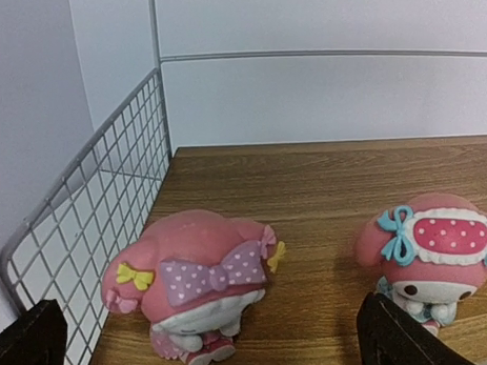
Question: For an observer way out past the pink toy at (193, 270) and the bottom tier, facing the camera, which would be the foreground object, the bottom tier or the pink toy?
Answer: the bottom tier

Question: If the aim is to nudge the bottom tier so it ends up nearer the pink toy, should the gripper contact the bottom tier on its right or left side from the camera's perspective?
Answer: right

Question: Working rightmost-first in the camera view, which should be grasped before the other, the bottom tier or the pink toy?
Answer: the bottom tier

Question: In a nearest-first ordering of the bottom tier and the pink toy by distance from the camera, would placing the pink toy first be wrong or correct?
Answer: correct

